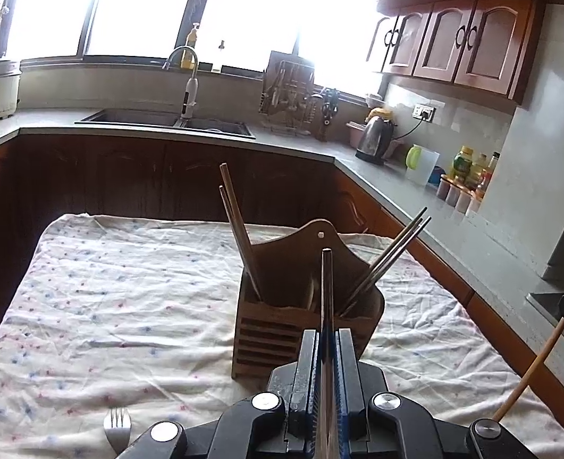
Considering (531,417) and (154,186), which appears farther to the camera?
(154,186)

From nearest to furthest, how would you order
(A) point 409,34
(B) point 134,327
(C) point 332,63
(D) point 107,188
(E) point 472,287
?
(B) point 134,327
(E) point 472,287
(D) point 107,188
(A) point 409,34
(C) point 332,63

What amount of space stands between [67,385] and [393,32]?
75.45 inches

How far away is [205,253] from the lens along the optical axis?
0.582 meters

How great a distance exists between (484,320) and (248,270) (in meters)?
0.553

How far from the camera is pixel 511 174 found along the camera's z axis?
860 mm

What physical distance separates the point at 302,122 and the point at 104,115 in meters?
1.051

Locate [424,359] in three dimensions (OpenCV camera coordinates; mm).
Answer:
(215, 196, 438)

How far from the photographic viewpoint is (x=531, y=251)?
0.765 m

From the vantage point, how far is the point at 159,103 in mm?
1648

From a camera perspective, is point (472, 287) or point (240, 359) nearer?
point (240, 359)

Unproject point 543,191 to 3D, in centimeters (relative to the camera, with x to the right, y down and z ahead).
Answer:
(75.8, -13.1, 73.8)

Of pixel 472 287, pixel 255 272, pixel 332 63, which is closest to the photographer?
pixel 255 272

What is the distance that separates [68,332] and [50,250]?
0.212 metres

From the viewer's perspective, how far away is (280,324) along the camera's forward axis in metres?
0.321

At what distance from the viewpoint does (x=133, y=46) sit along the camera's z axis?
162.1cm

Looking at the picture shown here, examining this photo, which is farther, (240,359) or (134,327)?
(134,327)

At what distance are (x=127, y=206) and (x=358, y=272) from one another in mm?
1230

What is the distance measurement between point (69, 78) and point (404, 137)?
2014mm

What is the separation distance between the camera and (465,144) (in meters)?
1.330

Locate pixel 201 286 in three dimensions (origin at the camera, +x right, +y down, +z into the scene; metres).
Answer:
(-0.126, 0.086, 0.495)

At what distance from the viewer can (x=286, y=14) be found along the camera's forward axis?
5.655 ft

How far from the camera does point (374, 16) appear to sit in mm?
1685
